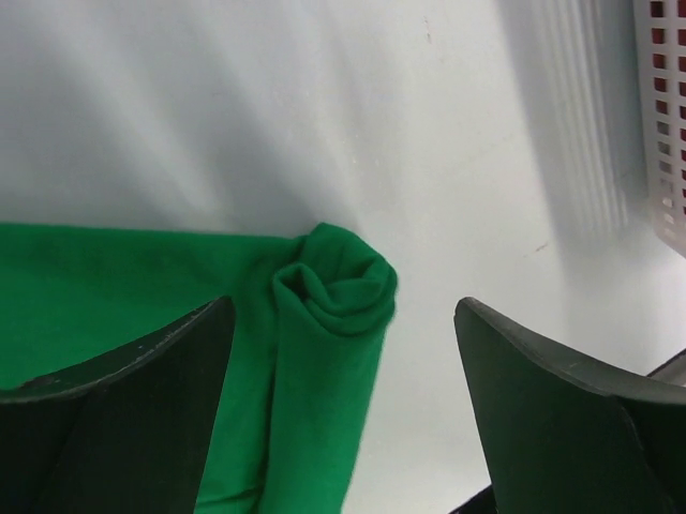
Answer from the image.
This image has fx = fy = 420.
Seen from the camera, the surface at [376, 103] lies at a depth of 17 centimetres.
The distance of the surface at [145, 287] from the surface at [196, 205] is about 4 centimetres.
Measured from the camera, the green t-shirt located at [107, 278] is 16 centimetres away.
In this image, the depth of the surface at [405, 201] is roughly 19 centimetres.
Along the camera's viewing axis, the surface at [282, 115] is 16 centimetres out.
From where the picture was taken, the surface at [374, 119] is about 17 centimetres away.
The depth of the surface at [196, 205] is 16 centimetres.
